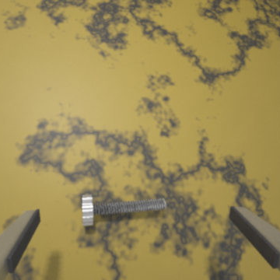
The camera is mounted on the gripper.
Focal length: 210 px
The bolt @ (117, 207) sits 4.1 centimetres from the gripper's fingertips.
